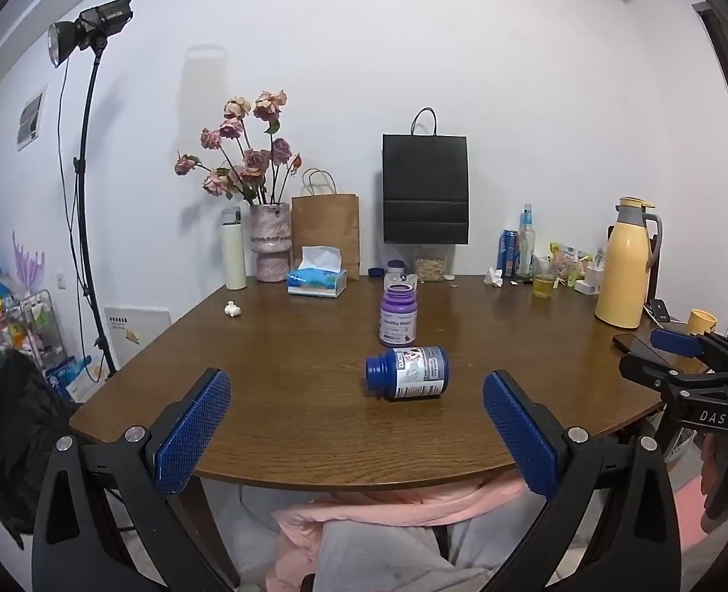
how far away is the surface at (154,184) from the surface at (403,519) 120.8 cm
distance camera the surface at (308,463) 25.7 cm
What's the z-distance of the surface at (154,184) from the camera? 85.2 cm
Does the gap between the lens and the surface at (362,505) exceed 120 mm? yes
